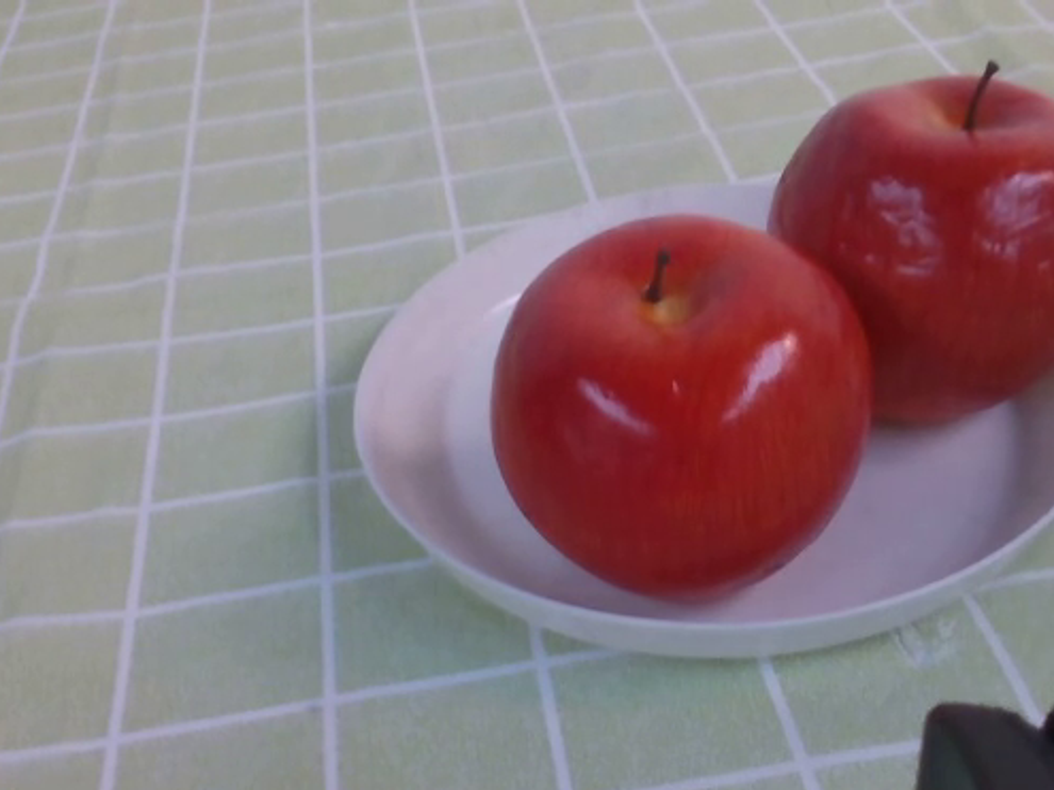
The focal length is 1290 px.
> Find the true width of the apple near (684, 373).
Just about 77 mm.
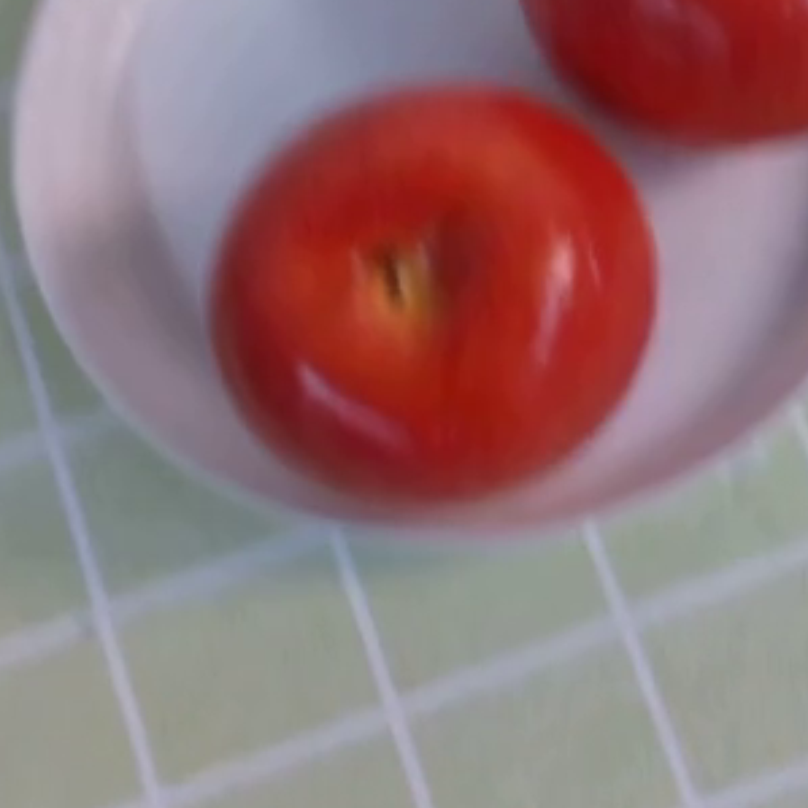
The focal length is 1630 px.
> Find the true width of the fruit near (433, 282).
Just about 76 mm.
